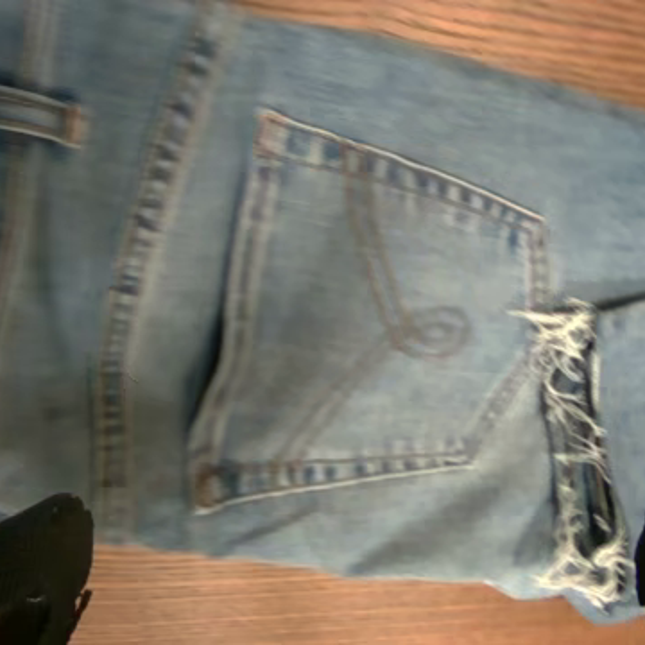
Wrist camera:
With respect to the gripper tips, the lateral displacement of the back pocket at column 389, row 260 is 0.9 centimetres to the right.
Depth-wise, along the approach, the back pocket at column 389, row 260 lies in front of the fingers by 15.8 centimetres.
